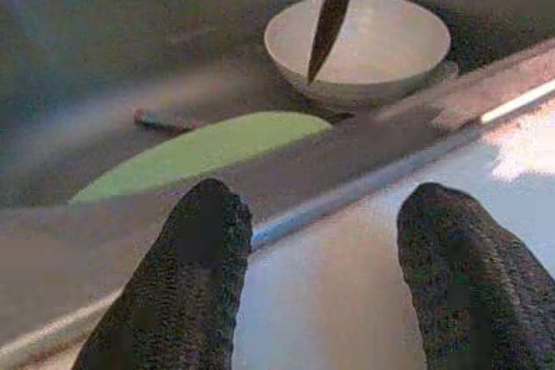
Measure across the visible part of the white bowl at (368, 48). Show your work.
True size: about 15.6 cm
Opposite edges: (274, 58), (448, 41)
Apparent size = sqrt((448 - 274)^2 + (58 - 41)^2) = 175 px
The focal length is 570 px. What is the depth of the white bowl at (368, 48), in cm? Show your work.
Depth = focal length * true size / apparent size = 570 * 15.6 / 175 = 50.8 cm
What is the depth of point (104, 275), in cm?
12.1
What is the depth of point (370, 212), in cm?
13.5
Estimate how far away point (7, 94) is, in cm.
43.5
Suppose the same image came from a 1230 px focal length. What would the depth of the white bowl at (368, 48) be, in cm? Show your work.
Depth = focal length * true size / apparent size = 1230 * 15.6 / 175 = 109.6 cm
